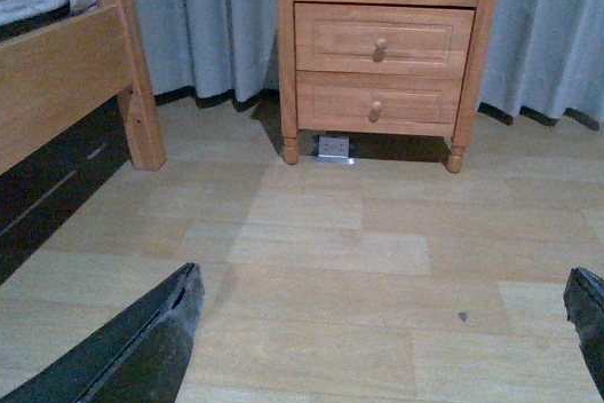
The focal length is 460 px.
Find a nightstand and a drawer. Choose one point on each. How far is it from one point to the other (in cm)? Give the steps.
Nightstand: pixel (386, 23), depth ~ 95.4 cm
Drawer: pixel (340, 38), depth ~ 97.5 cm
Offset in the image plane ~ 9.9 cm
Depth offset = 97.5 - 95.4 = 2.1 cm
Distance = sqrt(offset in the image plane**2 + depth offset**2) = sqrt(9.9**2 + 2.1**2) = 10.1 cm
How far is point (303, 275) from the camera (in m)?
0.839
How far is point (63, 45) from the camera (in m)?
0.764
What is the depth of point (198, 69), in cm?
133.8
